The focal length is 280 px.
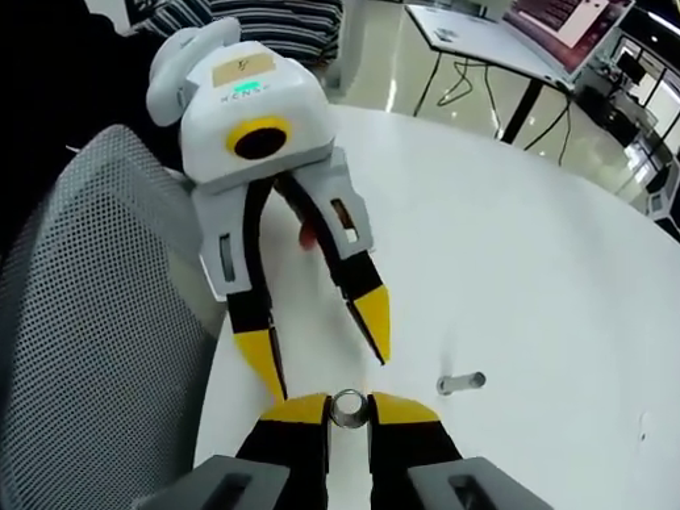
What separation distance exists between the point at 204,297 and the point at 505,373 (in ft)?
0.977

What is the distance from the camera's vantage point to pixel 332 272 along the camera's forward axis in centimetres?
15.9

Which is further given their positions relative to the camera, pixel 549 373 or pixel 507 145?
pixel 507 145

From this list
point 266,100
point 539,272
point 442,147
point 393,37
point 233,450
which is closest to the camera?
point 266,100

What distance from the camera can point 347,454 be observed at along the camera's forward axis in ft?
0.584

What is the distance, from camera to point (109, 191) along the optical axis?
0.454 ft

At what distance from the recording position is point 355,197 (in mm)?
159

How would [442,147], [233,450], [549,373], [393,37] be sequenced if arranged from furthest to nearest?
[393,37]
[442,147]
[549,373]
[233,450]

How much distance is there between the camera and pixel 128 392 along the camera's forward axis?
152mm

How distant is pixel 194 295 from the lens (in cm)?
23.0

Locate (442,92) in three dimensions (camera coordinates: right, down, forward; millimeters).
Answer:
(837, -1354, 1910)

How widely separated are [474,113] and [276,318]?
7.482ft

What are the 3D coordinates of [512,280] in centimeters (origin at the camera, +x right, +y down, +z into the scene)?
(19.0, 2.5, 26.5)

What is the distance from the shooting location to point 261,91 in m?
0.085

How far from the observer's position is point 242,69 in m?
0.086

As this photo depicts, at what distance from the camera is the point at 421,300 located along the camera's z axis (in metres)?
0.249

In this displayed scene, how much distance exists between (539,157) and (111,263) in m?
0.617

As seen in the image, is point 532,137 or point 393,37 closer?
point 532,137

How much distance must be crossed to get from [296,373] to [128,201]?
0.188 meters

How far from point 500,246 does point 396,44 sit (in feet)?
8.827

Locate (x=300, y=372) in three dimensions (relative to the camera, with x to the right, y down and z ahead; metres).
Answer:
(-0.032, 0.095, 0.211)

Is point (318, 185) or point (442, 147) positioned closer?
point (318, 185)

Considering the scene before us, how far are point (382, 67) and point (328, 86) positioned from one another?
651mm
